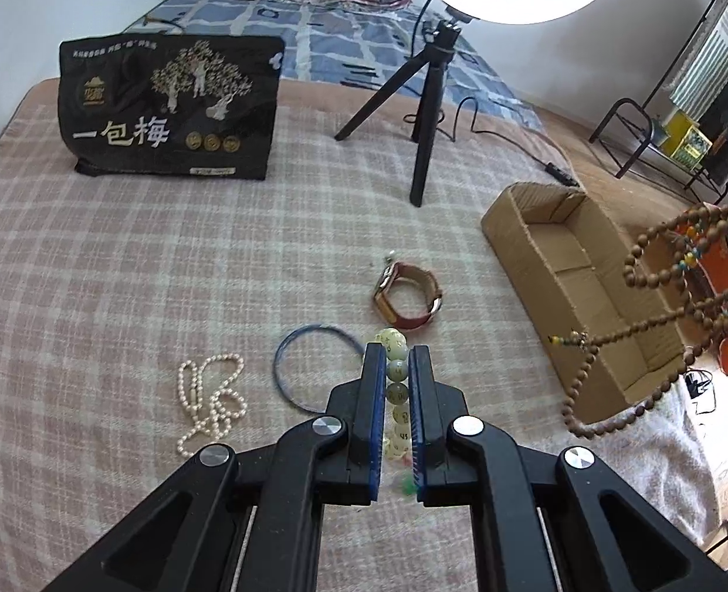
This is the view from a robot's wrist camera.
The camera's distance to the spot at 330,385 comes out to 26 cm.
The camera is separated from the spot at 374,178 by 40 cm.
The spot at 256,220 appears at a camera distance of 32 cm.
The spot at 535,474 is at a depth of 7 cm.
